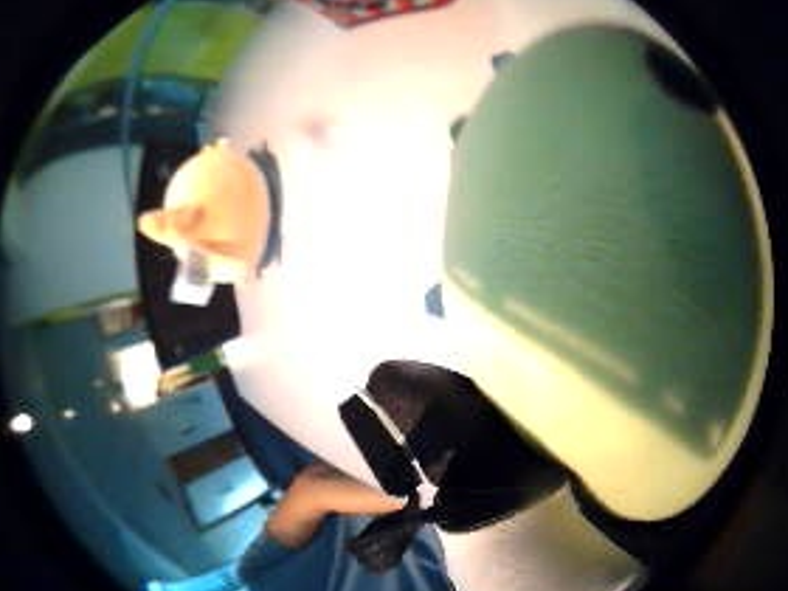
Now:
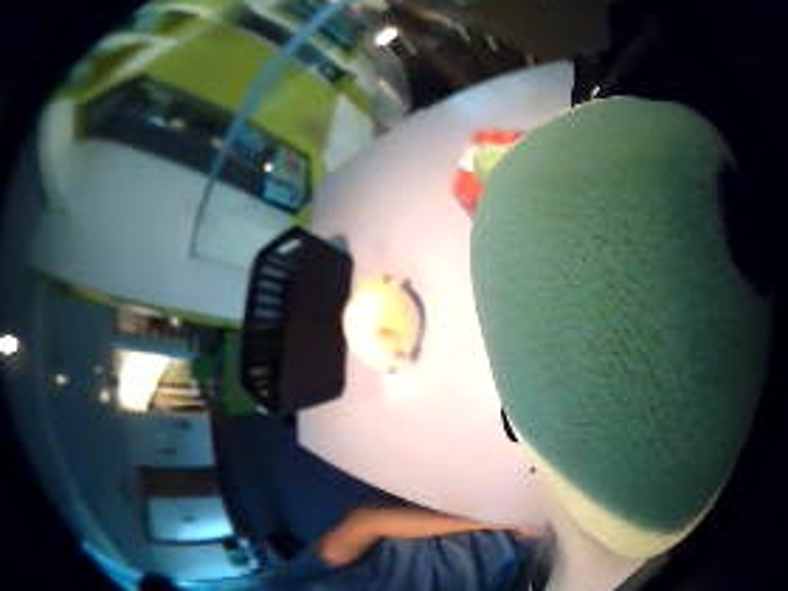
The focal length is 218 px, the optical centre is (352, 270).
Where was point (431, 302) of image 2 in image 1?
[282, 161]
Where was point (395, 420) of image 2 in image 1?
[286, 365]
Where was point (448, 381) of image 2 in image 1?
[324, 296]
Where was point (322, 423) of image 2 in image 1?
[241, 371]
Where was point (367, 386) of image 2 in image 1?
[251, 315]
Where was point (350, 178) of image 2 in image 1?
[226, 69]
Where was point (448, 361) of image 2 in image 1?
[317, 258]
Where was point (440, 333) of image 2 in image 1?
[298, 209]
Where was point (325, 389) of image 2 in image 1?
[209, 332]
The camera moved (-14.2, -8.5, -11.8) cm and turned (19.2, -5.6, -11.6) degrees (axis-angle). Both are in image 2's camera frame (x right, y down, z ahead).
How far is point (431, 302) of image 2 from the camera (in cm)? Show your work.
Same point in image 1: (282, 161)
Lens distortion: too large to triangulate
Estimated depth ≈ 30.6 cm
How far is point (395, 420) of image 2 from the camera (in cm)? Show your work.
Same point in image 1: (286, 365)
Lens distortion: too large to triangulate
Estimated depth ≈ 29.3 cm
